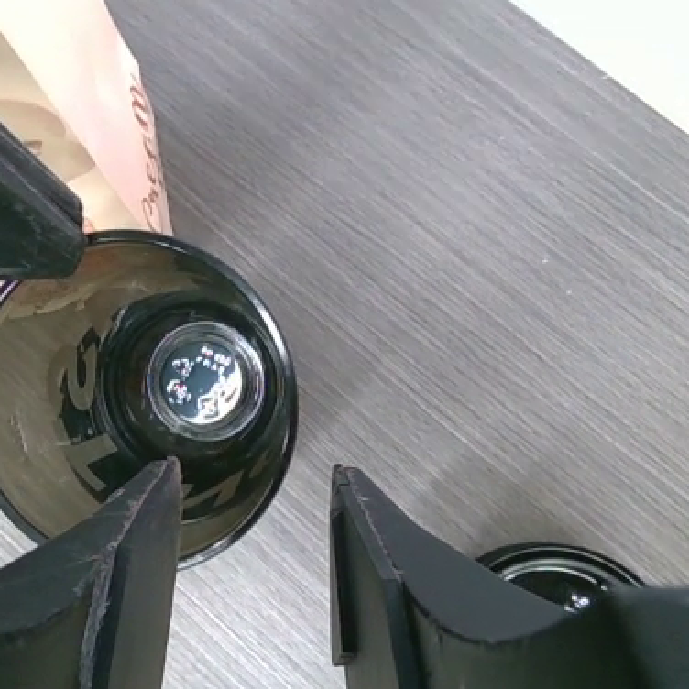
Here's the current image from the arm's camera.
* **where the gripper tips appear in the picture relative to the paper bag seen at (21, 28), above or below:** below
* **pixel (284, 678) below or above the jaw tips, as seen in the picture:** below
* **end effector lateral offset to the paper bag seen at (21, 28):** left by 70 millimeters
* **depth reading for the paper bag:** 208 millimeters
